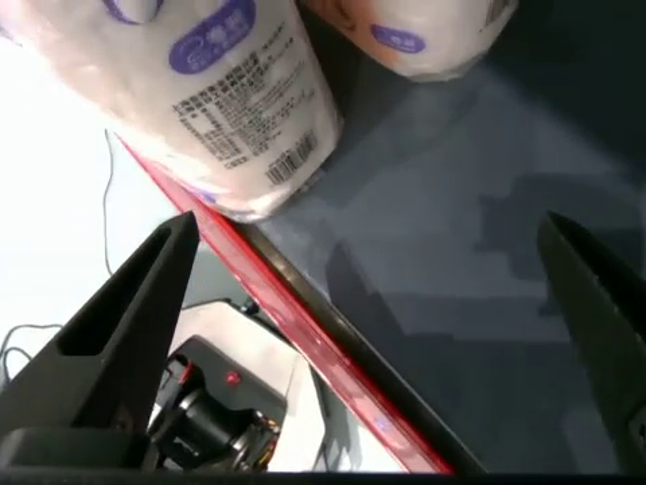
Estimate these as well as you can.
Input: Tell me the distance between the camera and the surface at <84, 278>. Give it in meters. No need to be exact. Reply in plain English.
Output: The camera is 1.22 meters from the surface at <84, 278>.
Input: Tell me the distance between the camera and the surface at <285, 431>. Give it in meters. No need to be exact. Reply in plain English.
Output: The camera is 0.86 meters from the surface at <285, 431>.
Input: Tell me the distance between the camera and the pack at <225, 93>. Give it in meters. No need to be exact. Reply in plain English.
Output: The camera is 0.12 meters from the pack at <225, 93>.
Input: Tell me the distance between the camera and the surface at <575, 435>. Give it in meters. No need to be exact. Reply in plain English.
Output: The camera is 0.18 meters from the surface at <575, 435>.
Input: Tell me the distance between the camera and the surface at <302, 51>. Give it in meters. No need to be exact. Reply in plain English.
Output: The camera is 0.14 meters from the surface at <302, 51>.
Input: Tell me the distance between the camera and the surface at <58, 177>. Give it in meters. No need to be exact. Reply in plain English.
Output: The camera is 1.28 meters from the surface at <58, 177>.
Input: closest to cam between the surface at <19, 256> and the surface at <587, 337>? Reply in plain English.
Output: The surface at <587, 337> is in front.
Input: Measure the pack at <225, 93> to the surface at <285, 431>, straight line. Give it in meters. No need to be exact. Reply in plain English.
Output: My estimate is 0.85 meters.
